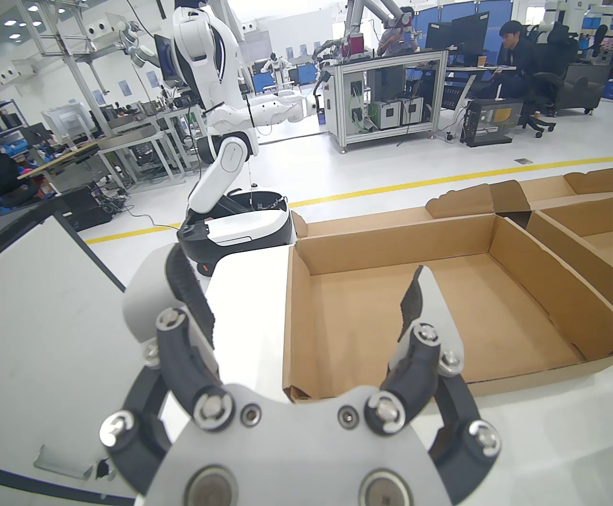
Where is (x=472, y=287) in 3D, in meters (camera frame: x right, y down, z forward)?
(0.244, 0.044, 0.313)

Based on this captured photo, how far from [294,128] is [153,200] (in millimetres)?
2622

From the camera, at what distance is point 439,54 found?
2282mm

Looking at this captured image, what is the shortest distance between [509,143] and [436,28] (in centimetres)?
159.8

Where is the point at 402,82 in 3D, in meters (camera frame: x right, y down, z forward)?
(1.352, -2.260, 2.854)

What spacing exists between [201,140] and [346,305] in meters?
1.257

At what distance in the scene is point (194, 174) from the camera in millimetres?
3153

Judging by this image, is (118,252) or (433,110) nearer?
(118,252)

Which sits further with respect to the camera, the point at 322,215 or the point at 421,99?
the point at 421,99

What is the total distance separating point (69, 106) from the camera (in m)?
2.831

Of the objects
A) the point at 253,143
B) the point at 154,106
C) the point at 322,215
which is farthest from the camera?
the point at 154,106

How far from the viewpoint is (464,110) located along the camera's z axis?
2.649 m

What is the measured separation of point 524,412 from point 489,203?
309 mm

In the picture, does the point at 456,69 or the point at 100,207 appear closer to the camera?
the point at 456,69

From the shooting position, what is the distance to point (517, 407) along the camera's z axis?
0.201 meters

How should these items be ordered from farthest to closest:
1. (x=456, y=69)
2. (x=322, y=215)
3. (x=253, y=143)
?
(x=456, y=69)
(x=322, y=215)
(x=253, y=143)

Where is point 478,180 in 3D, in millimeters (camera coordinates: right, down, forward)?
(1566, -658, 1928)

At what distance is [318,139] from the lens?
10.957 feet

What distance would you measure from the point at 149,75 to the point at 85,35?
111.8 centimetres

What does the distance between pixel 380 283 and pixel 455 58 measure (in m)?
3.543

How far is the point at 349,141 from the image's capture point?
282.3 centimetres

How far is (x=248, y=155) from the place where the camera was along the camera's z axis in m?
1.250

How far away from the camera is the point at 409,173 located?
220.1 cm
